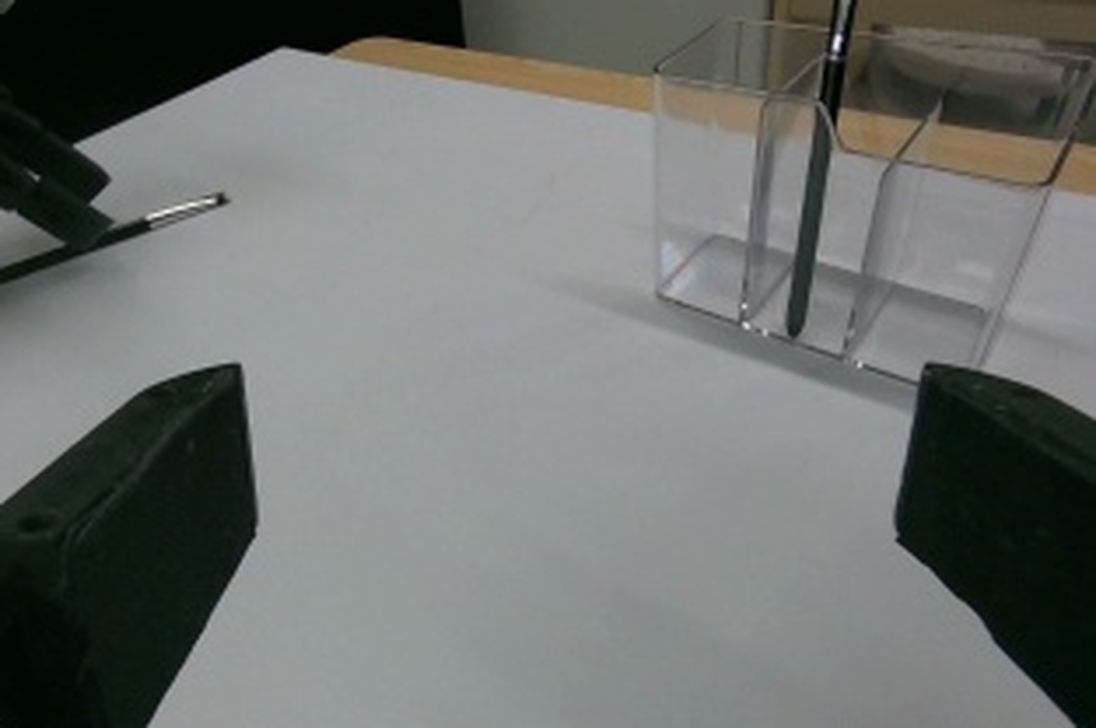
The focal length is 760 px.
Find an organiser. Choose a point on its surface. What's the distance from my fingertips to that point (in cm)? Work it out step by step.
Where the fingertips would meet: at (565, 394), depth: about 11.2 cm
Organiser: at (947, 138), depth: about 27.5 cm
Forward = object depth - fingertip depth = 27.5 - 11.2 = 16.3 cm
Right of the fingertips: about 15.2 cm
Down from the fingertips: about -8.3 cm
Straight-line distance = sqrt(forward^2 + right^2 + down^2) = sqrt(16.3^2 + 15.2^2 + (-8.3)^2) = 23.8 cm
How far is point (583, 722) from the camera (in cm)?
19.9
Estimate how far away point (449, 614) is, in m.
0.228
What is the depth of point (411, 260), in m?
0.381
